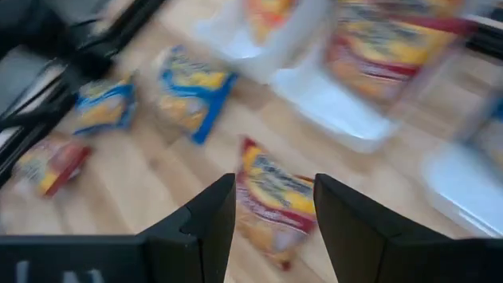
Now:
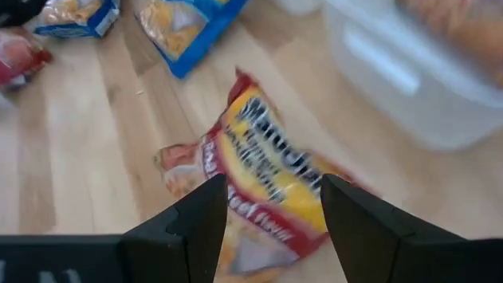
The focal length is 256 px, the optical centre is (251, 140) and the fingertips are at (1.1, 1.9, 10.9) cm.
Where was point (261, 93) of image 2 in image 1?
[261, 149]
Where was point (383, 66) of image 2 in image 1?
[321, 125]
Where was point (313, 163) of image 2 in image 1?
[304, 182]
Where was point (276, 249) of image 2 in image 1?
[294, 232]
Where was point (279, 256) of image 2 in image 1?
[297, 236]
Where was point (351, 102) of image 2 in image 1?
[315, 137]
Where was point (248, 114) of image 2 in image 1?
[258, 163]
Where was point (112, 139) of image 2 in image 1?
[166, 197]
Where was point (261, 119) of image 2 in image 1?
[266, 164]
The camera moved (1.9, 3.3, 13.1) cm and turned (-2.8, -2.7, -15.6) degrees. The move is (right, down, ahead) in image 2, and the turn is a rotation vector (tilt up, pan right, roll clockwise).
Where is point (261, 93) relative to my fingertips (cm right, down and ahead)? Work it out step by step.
Same point in image 1: (261, 149)
Lens distortion: small
With the camera's turn undone = (261, 149) rotated by (2.8, 2.7, 15.6) degrees = (272, 141)
Parallax in y = 141 - 93 = 48 px
Pixels from centre = 141 - 140 = 1 px
Depth = (focal length · move down - pixels from centre · move ahead) / parallax = (256 · 3.3 - 1 · 13.1) / 48 = (844.8 - 13.1) / 48 = 831.7 / 48 = 17.3 cm
Right of the camera = (x - centre x) · depth / focal length = (261 - 251) · 17.3 / 256 = 0.7 cm
Down from the camera = (y - centre y) · depth / focal length = (93 - 140) · 17.3 / 256 = -3.2 cm
From the fingertips = (right, down, depth) - fingertips = (0.7, -3.2, 17.3) - (1.1, 1.9, 10.9) = (-0.4, -5.1, 6.4) cm
Between the fingers? no
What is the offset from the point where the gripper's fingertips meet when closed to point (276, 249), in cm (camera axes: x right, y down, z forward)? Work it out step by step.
Same point in image 1: (294, 232)
Lens distortion: small
With the camera's turn undone = (294, 232) rotated by (2.8, 2.7, 15.6) degrees = (281, 228)
Parallax in y = 228 - 249 = -21 px
Pixels from centre = 228 - 140 = 88 px
Depth = (focal length · move down - pixels from centre · move ahead) / parallax = (256 · 3.3 - 88 · 13.1) / (-21) = (844.8 - 1152.8) / (-21) = -308 / (-21) = 14.7 cm
Right of the camera = (x - centre x) · depth / focal length = (276 - 251) · 14.7 / 256 = 1.4 cm
Down from the camera = (y - centre y) · depth / focal length = (249 - 140) · 14.7 / 256 = 6.3 cm
From the fingertips = (right, down, depth) - fingertips = (1.4, 6.3, 14.7) - (1.1, 1.9, 10.9) = (0.3, 4.4, 3.8) cm
Between the fingers? no
